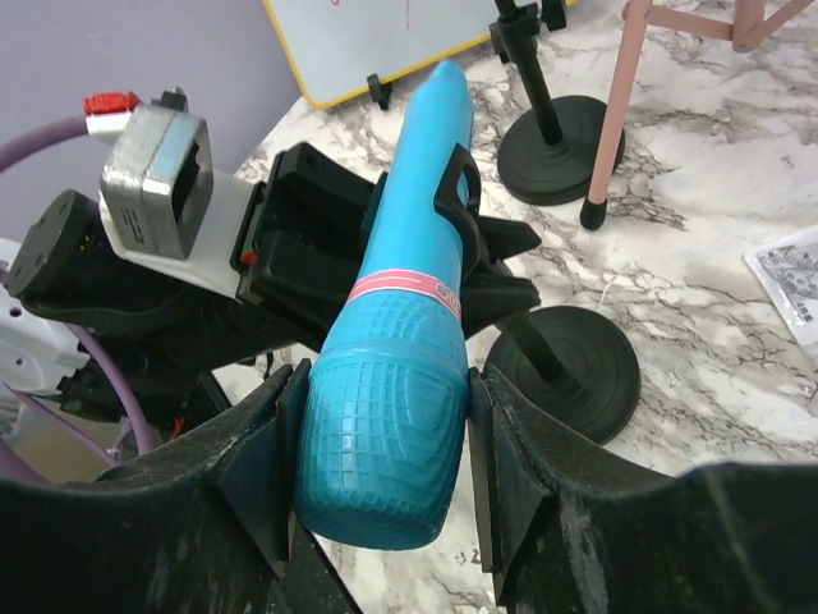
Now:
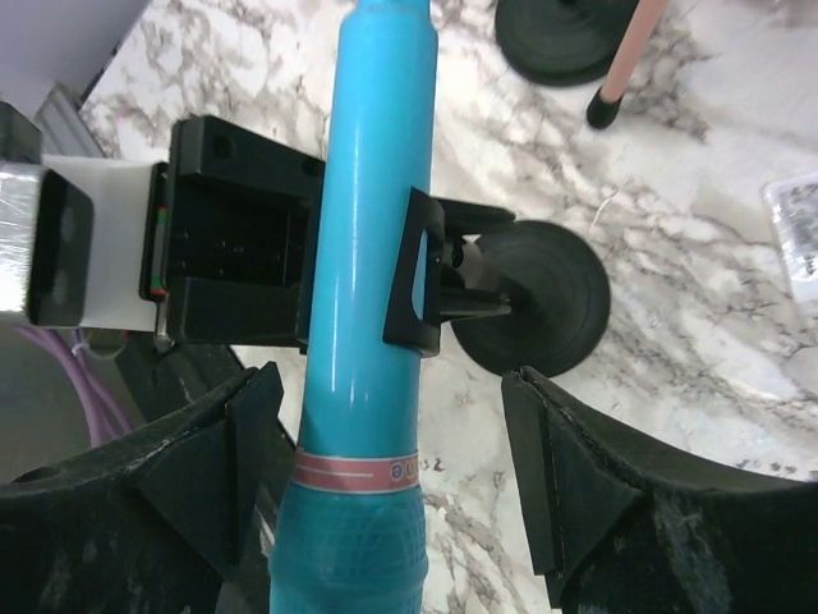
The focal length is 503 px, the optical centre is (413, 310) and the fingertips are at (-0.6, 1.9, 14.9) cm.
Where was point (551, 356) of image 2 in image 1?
[586, 424]
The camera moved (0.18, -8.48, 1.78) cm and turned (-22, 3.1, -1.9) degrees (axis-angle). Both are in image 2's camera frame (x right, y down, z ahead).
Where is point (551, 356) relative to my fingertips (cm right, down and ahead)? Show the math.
Match in image 1: (586, 424)
Lens distortion: small
Corrected for the turn = (586, 424) rotated by (22, -3.1, 1.9) degrees = (553, 233)
Disparity in y = 233 − 356 = -123 px
Pixels from centre = 233 − 310 = -77 px
Depth = (focal length × move down − pixels from centre × move ahead) / disparity = (503 × (-8.48) − (-77) × 1.78) / (-123) = (-4265.44 − (-137.06)) / (-123) = -4128.38 / (-123) = 33.6 cm
Right of the camera = (x − centre x) × depth / focal length = (551 − 413) × 33.6 / 503 = 9.2 cm
Down from the camera = (y − centre y) × depth / focal length = (356 − 310) × 33.6 / 503 = 3.1 cm
Offset = (right, down, depth) − fingertips = (9.2, 3.1, 33.6) − (-0.6, 1.9, 14.9) = (9.8, 1.2, 18.7) cm
Is that point where the fingertips would close? no
